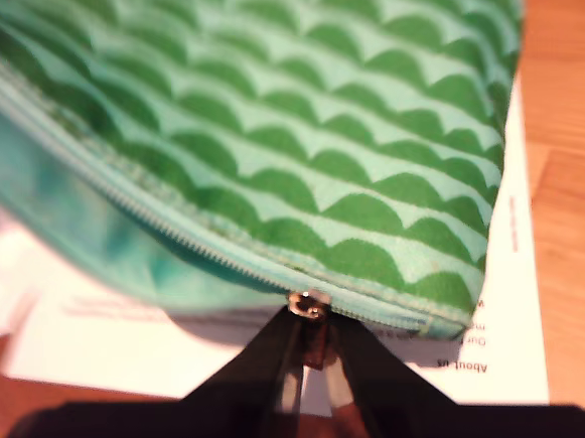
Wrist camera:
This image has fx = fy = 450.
From the lens, pixel column 307, row 388 is about 155 mm away.
Between pixel column 267, row 420 and pixel column 132, row 323, the object deeper in the scene is pixel column 132, row 323.
The photo places pixel column 5, row 357 at a depth of 201 mm.
Between pixel column 175, row 348 and pixel column 433, row 325, the one lying at greater depth is pixel column 175, row 348.
Along the camera's viewing axis, pixel column 68, row 407 is 58 mm out.
Pixel column 132, row 323 and pixel column 175, row 348 are 25 mm apart.
